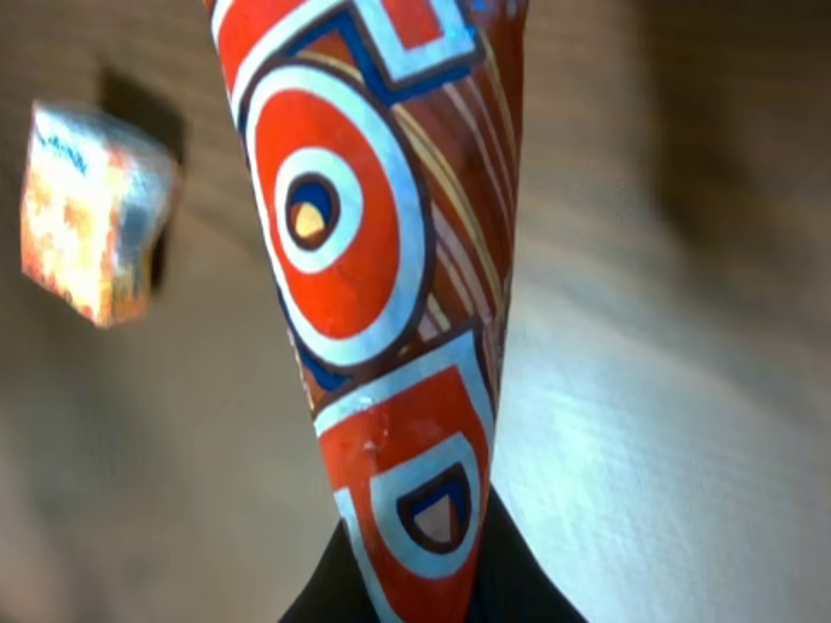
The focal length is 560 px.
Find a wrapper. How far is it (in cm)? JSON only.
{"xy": [381, 260], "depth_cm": 5.7}
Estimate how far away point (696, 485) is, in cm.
16.6
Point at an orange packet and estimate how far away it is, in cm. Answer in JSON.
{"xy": [87, 217], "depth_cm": 21.6}
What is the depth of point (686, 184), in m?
0.15
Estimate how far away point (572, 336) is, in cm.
17.2
